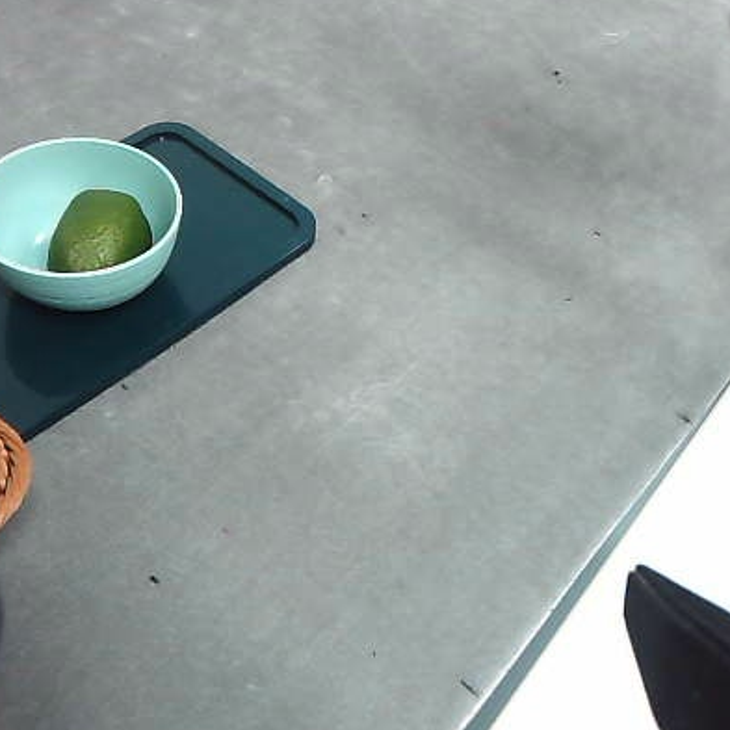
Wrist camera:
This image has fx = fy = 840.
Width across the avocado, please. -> 5.6 centimetres
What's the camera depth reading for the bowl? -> 51.7 centimetres
